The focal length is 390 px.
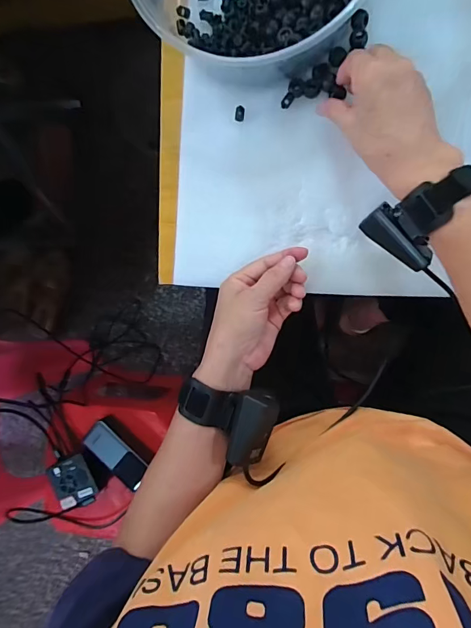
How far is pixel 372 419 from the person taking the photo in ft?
1.440

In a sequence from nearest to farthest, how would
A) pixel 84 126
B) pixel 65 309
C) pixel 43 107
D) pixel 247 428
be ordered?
pixel 247 428
pixel 43 107
pixel 84 126
pixel 65 309

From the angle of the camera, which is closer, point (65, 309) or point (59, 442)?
point (59, 442)

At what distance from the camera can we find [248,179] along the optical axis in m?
0.447

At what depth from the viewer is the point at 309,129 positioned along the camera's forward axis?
42.8 centimetres

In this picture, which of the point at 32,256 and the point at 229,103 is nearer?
the point at 229,103

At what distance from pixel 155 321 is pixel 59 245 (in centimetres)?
35.0

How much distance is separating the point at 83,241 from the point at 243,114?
0.833m

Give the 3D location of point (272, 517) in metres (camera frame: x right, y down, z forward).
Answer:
(0.028, 0.155, 0.296)

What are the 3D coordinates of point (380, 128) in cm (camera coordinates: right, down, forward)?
(12.3, -15.8, 33.1)

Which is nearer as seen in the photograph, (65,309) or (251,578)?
(251,578)

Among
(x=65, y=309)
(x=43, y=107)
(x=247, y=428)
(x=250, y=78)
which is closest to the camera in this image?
(x=247, y=428)

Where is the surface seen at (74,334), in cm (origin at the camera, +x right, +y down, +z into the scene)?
(-49.2, 6.3, 119.0)

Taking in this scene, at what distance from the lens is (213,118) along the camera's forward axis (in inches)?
17.27

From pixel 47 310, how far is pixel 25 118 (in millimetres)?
512

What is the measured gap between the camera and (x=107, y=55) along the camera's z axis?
1.045 meters

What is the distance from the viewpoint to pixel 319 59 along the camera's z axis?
0.416 m

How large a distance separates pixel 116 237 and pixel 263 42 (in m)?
0.862

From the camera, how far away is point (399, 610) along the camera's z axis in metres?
0.207

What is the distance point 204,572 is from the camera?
0.875 ft

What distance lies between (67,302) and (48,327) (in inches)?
3.61

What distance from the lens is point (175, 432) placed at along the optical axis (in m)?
0.384

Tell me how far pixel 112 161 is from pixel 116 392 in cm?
65.7
